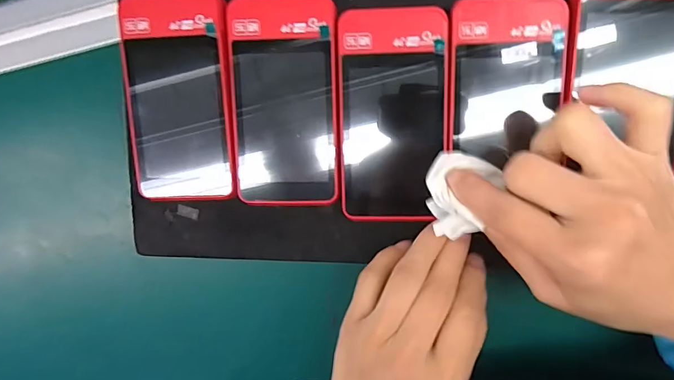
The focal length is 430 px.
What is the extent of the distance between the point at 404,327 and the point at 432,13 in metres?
0.169

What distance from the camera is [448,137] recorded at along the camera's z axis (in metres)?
0.244

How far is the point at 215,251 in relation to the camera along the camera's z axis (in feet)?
0.938

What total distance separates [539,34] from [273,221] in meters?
0.191

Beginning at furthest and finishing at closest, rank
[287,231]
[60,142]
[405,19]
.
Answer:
[60,142] → [287,231] → [405,19]

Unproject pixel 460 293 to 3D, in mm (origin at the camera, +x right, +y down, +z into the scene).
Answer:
(68, 56, 230)

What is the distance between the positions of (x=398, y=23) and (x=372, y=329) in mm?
167

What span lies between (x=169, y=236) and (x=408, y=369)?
0.571 ft

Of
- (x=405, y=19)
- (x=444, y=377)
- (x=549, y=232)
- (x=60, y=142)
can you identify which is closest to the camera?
(x=549, y=232)

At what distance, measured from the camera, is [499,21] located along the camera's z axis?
230 millimetres

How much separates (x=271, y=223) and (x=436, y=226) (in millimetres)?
108

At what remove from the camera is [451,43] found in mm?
235

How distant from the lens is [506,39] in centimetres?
23.1

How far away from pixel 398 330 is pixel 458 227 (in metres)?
0.064

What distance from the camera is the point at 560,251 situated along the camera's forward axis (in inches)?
7.04

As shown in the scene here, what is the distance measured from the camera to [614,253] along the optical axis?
17.1 cm

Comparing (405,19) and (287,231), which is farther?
(287,231)

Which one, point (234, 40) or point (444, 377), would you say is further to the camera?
point (234, 40)

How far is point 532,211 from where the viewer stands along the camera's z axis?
0.195 meters

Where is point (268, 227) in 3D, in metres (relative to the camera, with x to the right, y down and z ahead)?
(-0.044, 0.024, 0.283)

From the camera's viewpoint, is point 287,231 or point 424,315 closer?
point 424,315

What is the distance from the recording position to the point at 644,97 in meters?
0.183

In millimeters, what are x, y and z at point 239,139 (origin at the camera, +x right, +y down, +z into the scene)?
(-58, -30, 261)
